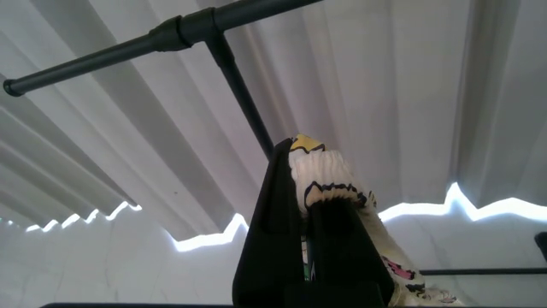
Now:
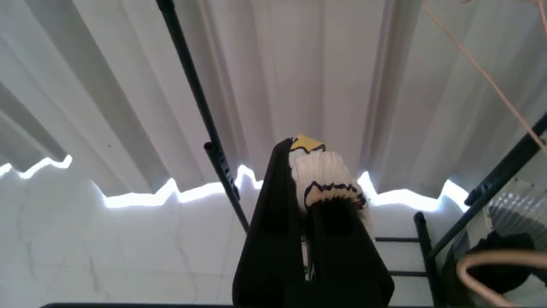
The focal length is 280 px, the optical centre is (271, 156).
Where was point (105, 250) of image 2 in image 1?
[183, 296]
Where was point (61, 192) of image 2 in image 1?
[137, 239]
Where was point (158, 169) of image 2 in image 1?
[224, 208]
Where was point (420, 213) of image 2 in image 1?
[544, 233]
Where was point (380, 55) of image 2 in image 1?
[467, 52]
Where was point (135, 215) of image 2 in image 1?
[207, 256]
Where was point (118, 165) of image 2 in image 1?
[185, 209]
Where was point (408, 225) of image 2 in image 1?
[527, 247]
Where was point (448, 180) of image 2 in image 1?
out of view
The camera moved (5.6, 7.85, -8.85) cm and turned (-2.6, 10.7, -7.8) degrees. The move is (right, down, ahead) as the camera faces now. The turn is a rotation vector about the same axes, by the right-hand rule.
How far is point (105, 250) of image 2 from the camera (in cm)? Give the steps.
Match in image 1: (183, 296)
Lens distortion: small
With the camera's turn undone = (183, 296) rotated by (2.6, -10.7, 7.8) degrees = (105, 274)
Shift in y = 274 − 250 = 24 px
Pixels from centre = 274 − 156 = 118 px
Depth = (focal length × move down − pixels from centre × move ahead) ÷ shift = (280 × 7.85 − 118 × (-8.85)) ÷ 24 = (2198 − (-1044.3)) ÷ 24 = 3242.3 ÷ 24 = 135.1 cm
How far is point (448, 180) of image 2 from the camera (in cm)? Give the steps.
Match in image 1: out of view, so can't triangulate
Depth ≈ 127.6 cm
